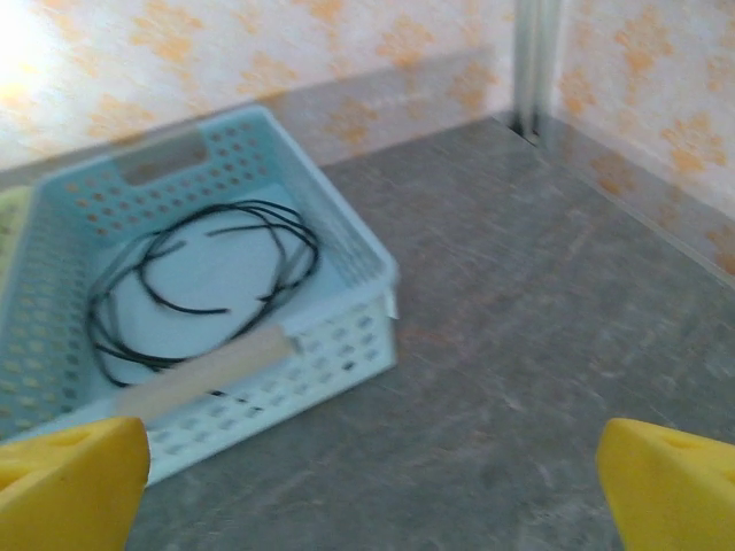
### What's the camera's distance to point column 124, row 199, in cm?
41.5

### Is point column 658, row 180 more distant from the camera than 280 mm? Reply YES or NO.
YES

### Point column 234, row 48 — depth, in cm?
40.8

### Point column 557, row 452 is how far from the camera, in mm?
228

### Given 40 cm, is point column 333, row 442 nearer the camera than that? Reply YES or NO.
YES

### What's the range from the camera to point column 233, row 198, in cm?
45.6

